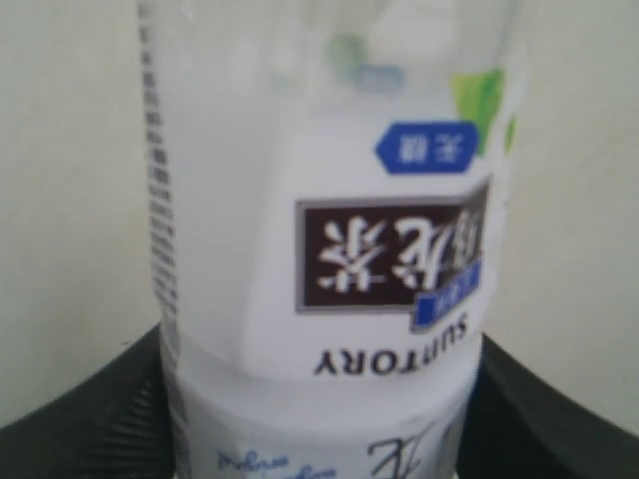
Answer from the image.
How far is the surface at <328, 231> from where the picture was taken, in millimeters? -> 63 mm.
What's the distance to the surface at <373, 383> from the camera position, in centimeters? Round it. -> 7 cm.
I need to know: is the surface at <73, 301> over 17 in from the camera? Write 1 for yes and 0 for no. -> 0
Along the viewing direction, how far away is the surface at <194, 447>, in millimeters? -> 82 mm.
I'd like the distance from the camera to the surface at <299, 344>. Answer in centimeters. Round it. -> 7 cm.
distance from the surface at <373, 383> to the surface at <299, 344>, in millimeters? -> 13 mm.
